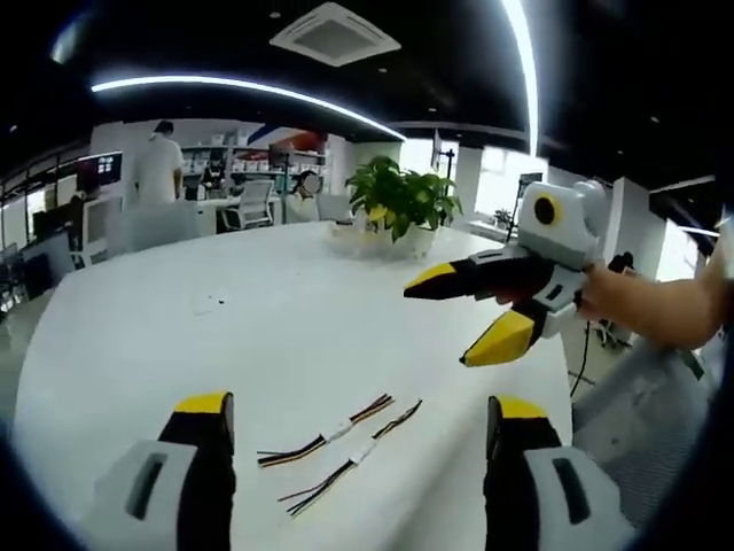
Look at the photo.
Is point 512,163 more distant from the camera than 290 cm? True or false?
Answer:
True.
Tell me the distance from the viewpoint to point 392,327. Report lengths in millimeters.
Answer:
400 mm.
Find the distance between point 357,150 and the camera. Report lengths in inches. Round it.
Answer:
257 in.
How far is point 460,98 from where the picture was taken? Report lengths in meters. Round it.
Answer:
3.19 m.
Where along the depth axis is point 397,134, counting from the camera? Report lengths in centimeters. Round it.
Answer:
550 cm.
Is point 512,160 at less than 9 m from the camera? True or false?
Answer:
True.
